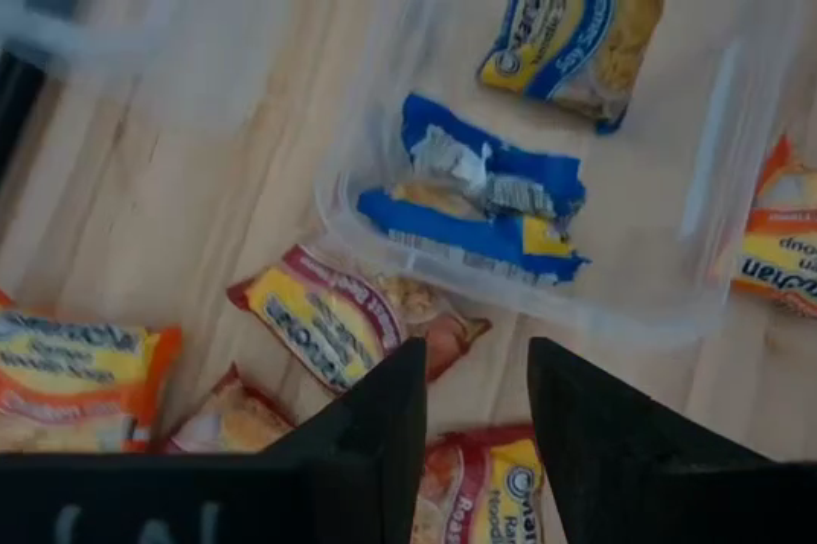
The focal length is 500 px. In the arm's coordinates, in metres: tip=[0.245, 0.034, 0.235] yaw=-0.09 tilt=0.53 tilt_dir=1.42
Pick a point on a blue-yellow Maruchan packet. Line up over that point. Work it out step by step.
Blue-yellow Maruchan packet: at (564, 60)
Spot straight below the gripper: (446, 367)
Offset right in the picture: about 0.080 m
Offset up in the picture: about 0.206 m
Picture right, in the arm's axes = (cos(yaw), sin(yaw)) = (cos(-0.09), sin(-0.09)) = (0.996, -0.090)
Picture up, in the arm's axes = (-sin(yaw), cos(yaw)) = (0.090, 0.996)
Move = offset right * picture right + offset up * picture up = 0.080 * (0.996, -0.090) + 0.206 * (0.090, 0.996) = (0.098, 0.198) m
Target = tip + move = (0.245, 0.034) + (0.098, 0.198) = (0.343, 0.232) m
Distance to move = sqrt(0.098^2 + 0.198^2) = 0.221 m
Lined up already (within 0.02 m)? 0.221 >= 0.02, so no
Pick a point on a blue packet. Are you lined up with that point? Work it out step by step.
Blue packet: at (506, 244)
Spot straight below the gripper: (446, 367)
Offset right in the picture: about 0.024 m
Offset up in the picture: about 0.057 m
Picture right, in the arm's axes = (cos(yaw), sin(yaw)) = (cos(-0.09), sin(-0.09)) = (0.996, -0.090)
Picture up, in the arm's axes = (-sin(yaw), cos(yaw)) = (0.090, 0.996)
Move = offset right * picture right + offset up * picture up = 0.024 * (0.996, -0.090) + 0.057 * (0.090, 0.996) = (0.029, 0.055) m
Target = tip + move = (0.245, 0.034) + (0.029, 0.055) = (0.274, 0.089) m
Distance to move = sqrt(0.029^2 + 0.055^2) = 0.062 m
Lined up (within 0.02 m)? 0.062 >= 0.02, so no
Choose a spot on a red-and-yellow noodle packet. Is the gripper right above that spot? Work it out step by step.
Red-and-yellow noodle packet: at (479, 494)
Spot straight below the gripper: (446, 367)
Offset right in the picture: about 0.020 m
Offset up in the picture: about -0.078 m
Picture right, in the arm's axes = (cos(yaw), sin(yaw)) = (cos(-0.09), sin(-0.09)) = (0.996, -0.090)
Picture up, in the arm's axes = (-sin(yaw), cos(yaw)) = (0.090, 0.996)
Move = offset right * picture right + offset up * picture up = 0.020 * (0.996, -0.090) + (-0.078) * (0.090, 0.996) = (0.013, -0.079) m
Target = tip + move = (0.245, 0.034) + (0.013, -0.079) = (0.258, -0.045) m
Distance to move = sqrt(0.013^2 + (-0.079)^2) = 0.080 m
Lined up (within 0.02 m)? 0.080 >= 0.02, so no
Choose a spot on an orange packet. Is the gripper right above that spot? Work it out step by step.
Orange packet: at (240, 421)
Spot straight below the gripper: (446, 367)
Offset right in the picture: about -0.131 m
Offset up in the picture: about -0.034 m
Picture right, in the arm's axes = (cos(yaw), sin(yaw)) = (cos(-0.09), sin(-0.09)) = (0.996, -0.090)
Picture up, in the arm's axes = (-sin(yaw), cos(yaw)) = (0.090, 0.996)
Move = offset right * picture right + offset up * picture up = -0.131 * (0.996, -0.090) + (-0.034) * (0.090, 0.996) = (-0.134, -0.022) m
Target = tip + move = (0.245, 0.034) + (-0.134, -0.022) = (0.111, 0.012) m
Distance to move = sqrt((-0.134)^2 + (-0.022)^2) = 0.136 m
Lined up (within 0.02 m)? 0.136 >= 0.02, so no
